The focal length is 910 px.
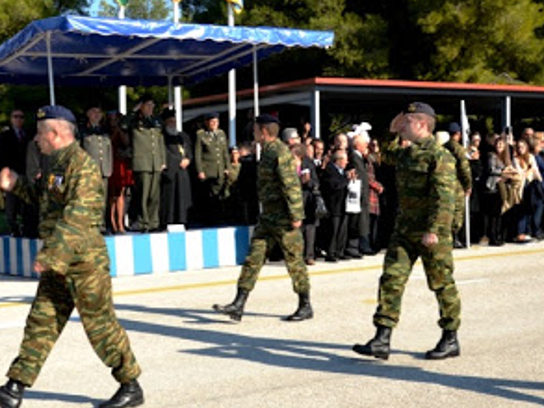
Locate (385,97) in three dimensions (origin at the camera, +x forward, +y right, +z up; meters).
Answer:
(21.11, 2.55, 2.42)

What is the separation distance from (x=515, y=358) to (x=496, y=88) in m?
14.0

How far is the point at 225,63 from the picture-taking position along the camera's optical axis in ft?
56.6

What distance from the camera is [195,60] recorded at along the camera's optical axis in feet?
55.0

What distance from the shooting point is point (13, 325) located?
29.3 ft

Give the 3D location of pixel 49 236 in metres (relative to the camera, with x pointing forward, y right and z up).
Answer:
(5.79, -1.44, -0.21)

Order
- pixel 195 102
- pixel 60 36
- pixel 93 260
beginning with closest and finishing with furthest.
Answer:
pixel 93 260 < pixel 60 36 < pixel 195 102

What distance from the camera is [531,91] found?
21.5 m

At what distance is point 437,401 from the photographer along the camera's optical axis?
20.0 feet

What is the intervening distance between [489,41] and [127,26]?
20.5m

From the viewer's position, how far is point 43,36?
12.9 m

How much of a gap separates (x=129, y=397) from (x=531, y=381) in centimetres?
290

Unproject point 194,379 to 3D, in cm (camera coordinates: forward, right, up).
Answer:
(672, -58, -131)

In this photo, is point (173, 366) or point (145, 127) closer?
point (173, 366)

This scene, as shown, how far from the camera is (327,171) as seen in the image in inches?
590

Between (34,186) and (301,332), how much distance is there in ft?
10.9

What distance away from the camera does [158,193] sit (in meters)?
14.9

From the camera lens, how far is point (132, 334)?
8452 millimetres

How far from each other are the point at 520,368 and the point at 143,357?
2970 millimetres

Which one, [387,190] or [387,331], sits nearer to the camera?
[387,331]

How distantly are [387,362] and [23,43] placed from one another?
327 inches

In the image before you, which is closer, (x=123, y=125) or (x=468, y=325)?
(x=468, y=325)

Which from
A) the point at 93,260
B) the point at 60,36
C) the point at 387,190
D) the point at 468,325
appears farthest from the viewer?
the point at 387,190
